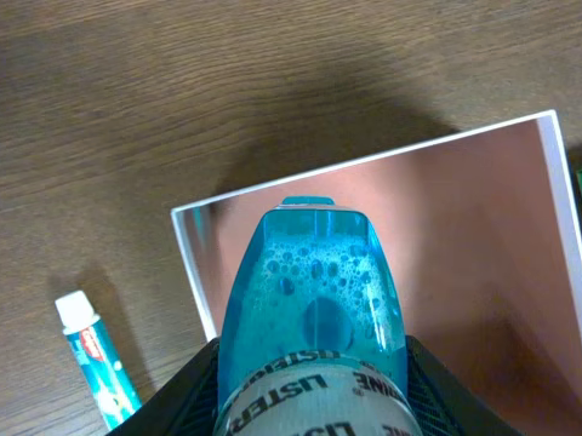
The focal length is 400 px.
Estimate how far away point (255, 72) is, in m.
0.268
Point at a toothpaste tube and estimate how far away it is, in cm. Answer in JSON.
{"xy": [118, 401], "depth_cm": 26.0}
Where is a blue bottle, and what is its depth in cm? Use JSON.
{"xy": [312, 302], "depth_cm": 7.2}
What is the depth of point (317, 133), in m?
0.274
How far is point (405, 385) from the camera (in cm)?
7.8
